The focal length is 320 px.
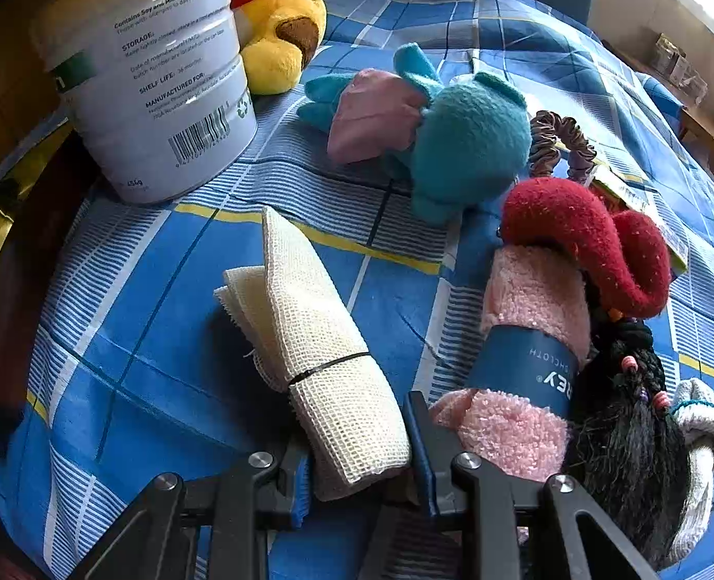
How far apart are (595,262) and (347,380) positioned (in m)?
0.10

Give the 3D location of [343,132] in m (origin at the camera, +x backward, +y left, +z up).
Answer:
(-0.172, 0.008, 0.093)

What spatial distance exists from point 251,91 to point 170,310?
182mm

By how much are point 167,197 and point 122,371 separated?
0.372ft

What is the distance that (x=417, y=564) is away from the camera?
86 millimetres

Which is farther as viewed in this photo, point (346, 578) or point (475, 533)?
point (346, 578)

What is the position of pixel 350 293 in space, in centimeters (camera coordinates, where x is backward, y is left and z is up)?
(-14.5, 0.3, -0.1)

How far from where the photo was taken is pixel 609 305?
90mm

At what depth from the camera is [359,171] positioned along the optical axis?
0.18 metres

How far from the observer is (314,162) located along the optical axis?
0.19m

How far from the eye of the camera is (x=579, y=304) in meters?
0.10

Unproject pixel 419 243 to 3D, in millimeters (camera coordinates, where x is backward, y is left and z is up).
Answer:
(-159, -32, 24)

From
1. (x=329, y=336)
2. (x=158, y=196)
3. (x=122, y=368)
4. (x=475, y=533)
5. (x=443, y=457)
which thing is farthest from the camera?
(x=158, y=196)

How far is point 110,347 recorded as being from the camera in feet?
0.42

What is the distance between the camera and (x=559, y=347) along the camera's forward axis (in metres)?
0.10

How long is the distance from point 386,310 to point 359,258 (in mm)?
30

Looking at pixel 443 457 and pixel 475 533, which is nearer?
pixel 475 533

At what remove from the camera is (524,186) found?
0.418 ft

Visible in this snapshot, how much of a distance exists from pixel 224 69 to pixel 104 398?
0.19m

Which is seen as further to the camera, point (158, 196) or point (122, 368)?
point (158, 196)

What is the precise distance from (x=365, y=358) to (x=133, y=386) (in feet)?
0.37

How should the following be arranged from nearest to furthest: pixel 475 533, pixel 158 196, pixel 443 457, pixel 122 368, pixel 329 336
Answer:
1. pixel 475 533
2. pixel 443 457
3. pixel 329 336
4. pixel 122 368
5. pixel 158 196

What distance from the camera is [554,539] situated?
0.04 metres
